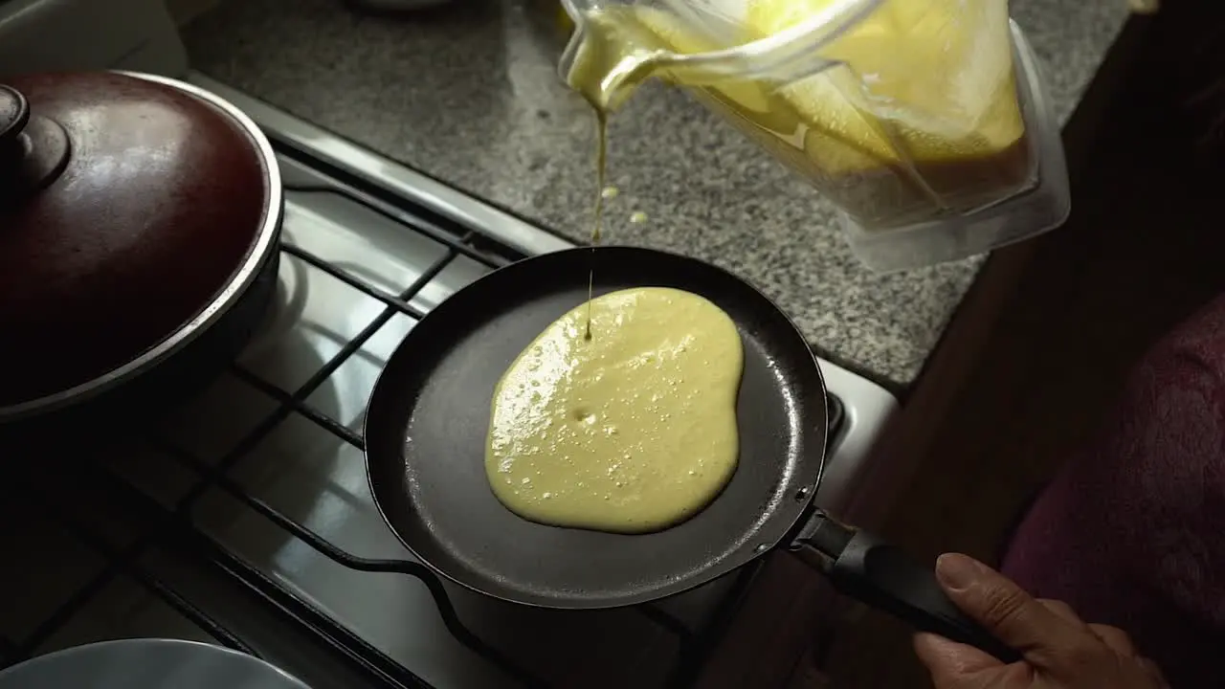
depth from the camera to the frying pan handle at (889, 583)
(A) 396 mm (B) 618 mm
B
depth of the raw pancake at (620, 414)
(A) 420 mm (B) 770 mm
B
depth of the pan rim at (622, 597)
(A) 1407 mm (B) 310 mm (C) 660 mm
C
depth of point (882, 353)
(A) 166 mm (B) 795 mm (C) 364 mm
B
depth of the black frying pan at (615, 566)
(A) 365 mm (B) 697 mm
B
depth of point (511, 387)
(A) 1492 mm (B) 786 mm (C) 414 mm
B
